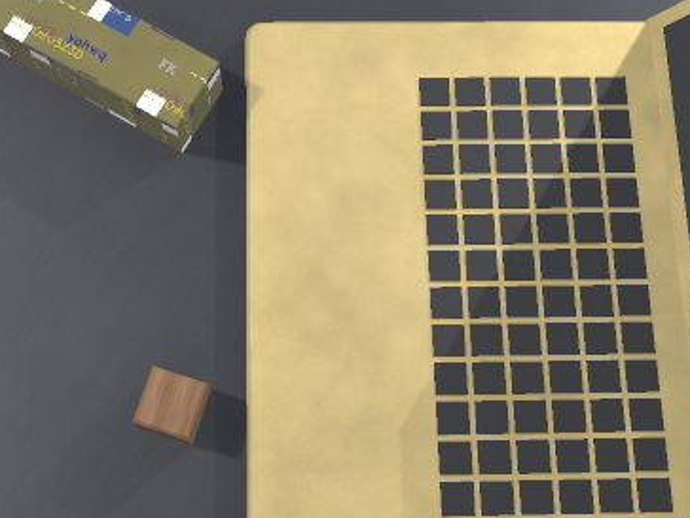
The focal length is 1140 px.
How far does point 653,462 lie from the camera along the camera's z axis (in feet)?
1.85

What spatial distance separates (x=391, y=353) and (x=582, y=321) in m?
0.10

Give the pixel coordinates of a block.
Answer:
(171, 405)

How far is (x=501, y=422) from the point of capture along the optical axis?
1.849 ft

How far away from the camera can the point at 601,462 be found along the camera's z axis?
56.2 centimetres

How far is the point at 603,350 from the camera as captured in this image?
0.57 meters

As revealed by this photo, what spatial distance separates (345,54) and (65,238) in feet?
0.58

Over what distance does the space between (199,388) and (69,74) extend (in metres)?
0.17

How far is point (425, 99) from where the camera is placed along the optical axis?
602 mm

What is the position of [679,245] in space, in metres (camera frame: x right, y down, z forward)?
(0.171, -0.007, 0.590)

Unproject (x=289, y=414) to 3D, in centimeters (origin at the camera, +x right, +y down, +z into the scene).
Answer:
(-2.7, 7.5, 55.9)

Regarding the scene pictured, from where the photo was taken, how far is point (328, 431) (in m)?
0.56

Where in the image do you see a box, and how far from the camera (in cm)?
[44,19], 57.3 cm

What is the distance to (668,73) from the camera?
1.992 ft

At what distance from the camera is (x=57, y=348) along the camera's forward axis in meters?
0.57
